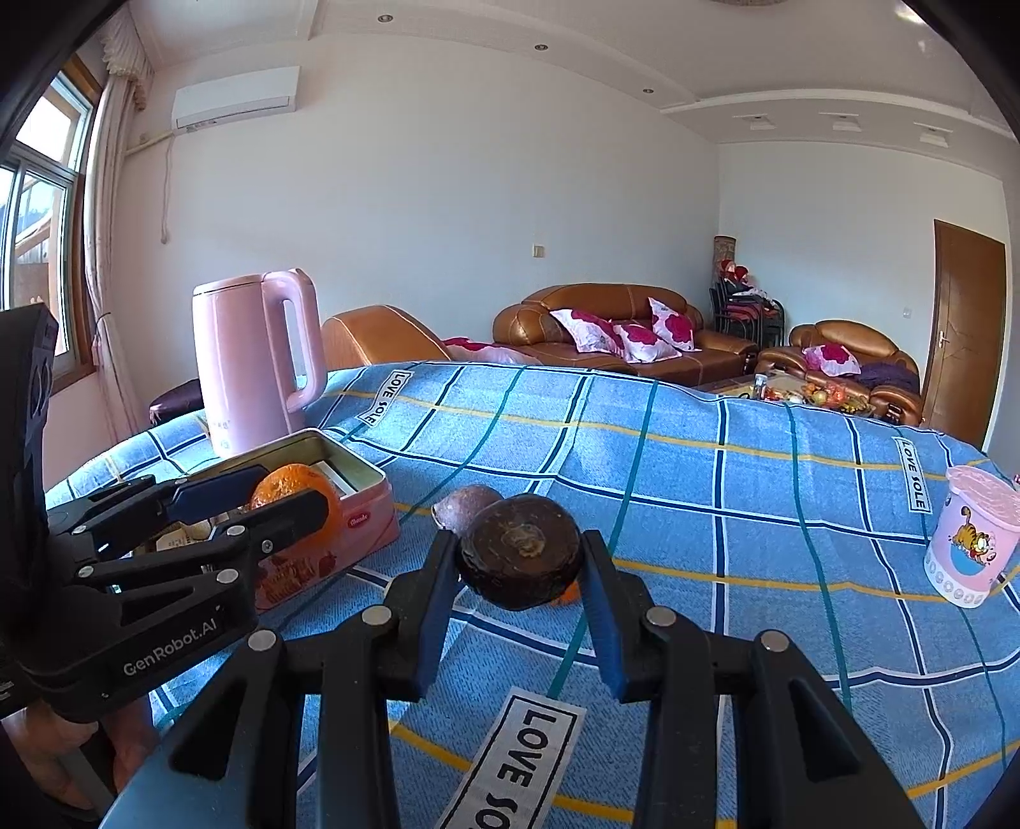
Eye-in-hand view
width of the dark brown round fruit at (518,557) in scene: 35 millimetres
front-most of the dark brown round fruit at (518,557), the pink kettle: The dark brown round fruit
Euclidean the dark brown round fruit at (518,557)–the pink kettle at (253,398): 423 millimetres
